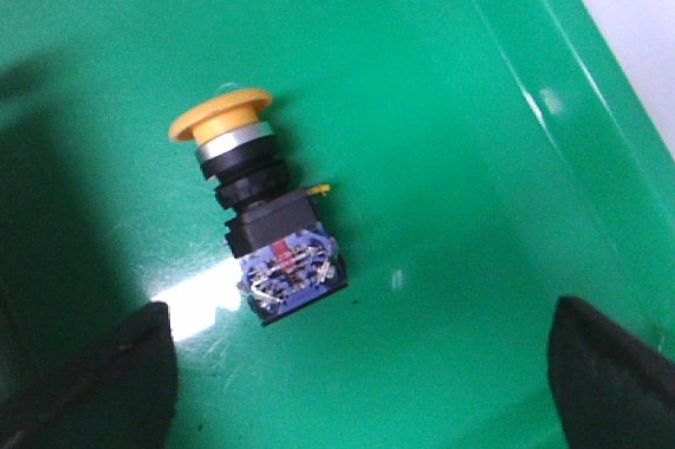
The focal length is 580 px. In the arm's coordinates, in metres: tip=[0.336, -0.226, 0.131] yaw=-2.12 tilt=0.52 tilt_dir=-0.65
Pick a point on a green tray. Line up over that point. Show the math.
Green tray: pixel (433, 58)
Going straight down, the gripper lands at: (360, 312)
Gap right in the image ≈ 0.033 m
Gap up in the image ≈ 0.103 m
Image right, in the arm's axes = (cos(yaw), sin(yaw)) = (cos(-2.12), sin(-2.12)) = (-0.522, -0.853)
Image up, in the arm's axes = (-sin(yaw), cos(yaw)) = (0.853, -0.522)
Move = gap right × image right + gap up × image up = 0.033 × (-0.522, -0.853) + 0.103 × (0.853, -0.522) = (0.071, -0.082) m
Target = tip + move = (0.336, -0.226) + (0.071, -0.082) = (0.407, -0.308) m
Distance to move = √(0.071² + (-0.082)²) = 0.108 m
Lined up to begin with (within 0.02 m)? 0.108 ≥ 0.02, so no
